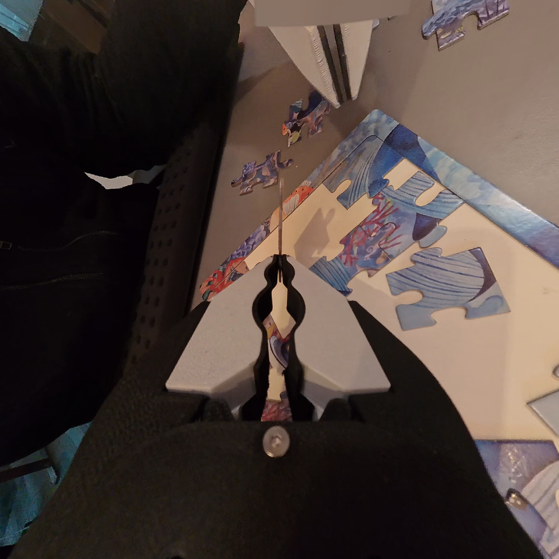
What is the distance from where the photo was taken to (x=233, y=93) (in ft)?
0.94

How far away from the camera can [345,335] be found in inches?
3.14

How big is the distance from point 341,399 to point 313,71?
120 millimetres

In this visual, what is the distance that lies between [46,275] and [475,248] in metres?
0.34

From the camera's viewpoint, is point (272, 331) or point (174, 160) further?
point (174, 160)

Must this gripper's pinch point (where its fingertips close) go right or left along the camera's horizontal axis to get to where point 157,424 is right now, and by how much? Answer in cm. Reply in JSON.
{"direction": "left", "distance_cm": 2.9}

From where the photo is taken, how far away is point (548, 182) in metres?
0.11

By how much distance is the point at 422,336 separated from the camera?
12.7cm

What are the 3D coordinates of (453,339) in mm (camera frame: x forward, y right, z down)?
(120, 89, 31)

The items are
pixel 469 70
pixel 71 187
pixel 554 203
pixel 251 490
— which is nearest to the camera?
pixel 251 490

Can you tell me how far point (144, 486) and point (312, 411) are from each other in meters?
0.13

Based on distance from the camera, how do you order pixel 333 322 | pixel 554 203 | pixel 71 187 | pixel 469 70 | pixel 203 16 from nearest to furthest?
pixel 333 322, pixel 554 203, pixel 469 70, pixel 203 16, pixel 71 187

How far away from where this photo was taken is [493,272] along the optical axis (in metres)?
0.12

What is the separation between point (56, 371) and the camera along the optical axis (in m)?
0.21

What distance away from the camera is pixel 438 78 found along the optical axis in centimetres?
15.1

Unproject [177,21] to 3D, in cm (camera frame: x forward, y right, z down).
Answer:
(21.2, -9.3, -23.4)

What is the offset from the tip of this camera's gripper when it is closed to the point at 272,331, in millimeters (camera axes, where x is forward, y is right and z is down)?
(31, -6, 55)

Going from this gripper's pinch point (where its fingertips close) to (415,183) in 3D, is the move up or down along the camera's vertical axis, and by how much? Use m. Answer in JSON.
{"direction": "up", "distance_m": 0.045}

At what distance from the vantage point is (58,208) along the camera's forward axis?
0.809 ft

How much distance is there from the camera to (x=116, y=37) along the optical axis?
0.735 ft

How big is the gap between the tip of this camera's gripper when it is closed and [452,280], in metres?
0.10

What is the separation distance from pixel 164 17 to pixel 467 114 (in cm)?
26.4

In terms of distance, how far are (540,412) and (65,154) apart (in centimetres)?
44.8

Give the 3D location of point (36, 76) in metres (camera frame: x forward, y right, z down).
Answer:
(0.230, -0.238, -0.199)

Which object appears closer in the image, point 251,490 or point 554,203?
point 251,490

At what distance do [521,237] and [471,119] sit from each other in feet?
0.25
